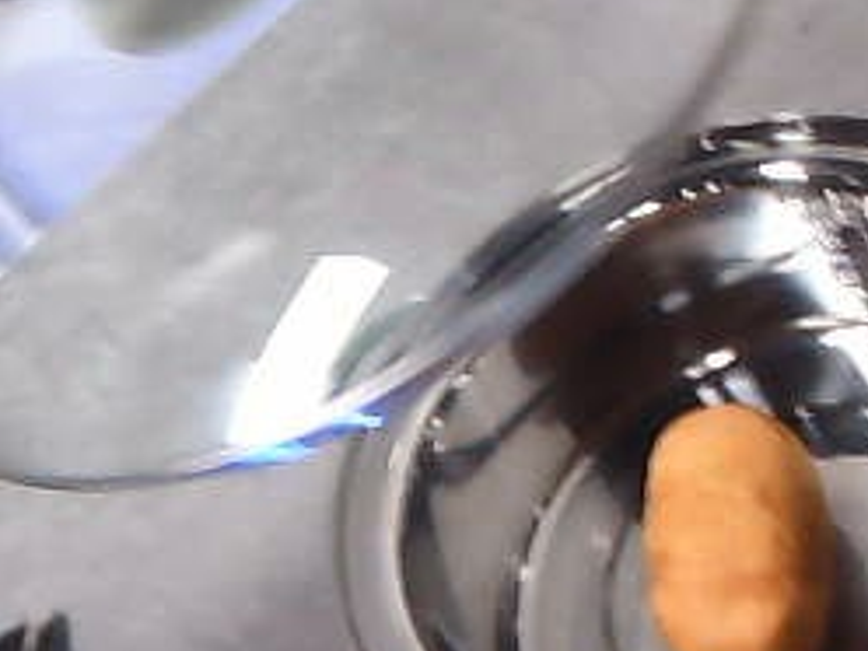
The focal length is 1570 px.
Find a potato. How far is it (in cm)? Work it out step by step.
Pixel: (740, 547)
Opposite edges: (645, 551), (827, 551)
Span in the image = 827 − 645 = 182 px
Actual span ≈ 5.5 cm
Depth = focal length × actual span / span in the image = 1570 × 5.5 / 182 = 47.4 cm
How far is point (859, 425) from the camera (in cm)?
54.6
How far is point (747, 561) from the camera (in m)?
0.46
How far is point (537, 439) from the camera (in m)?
0.53
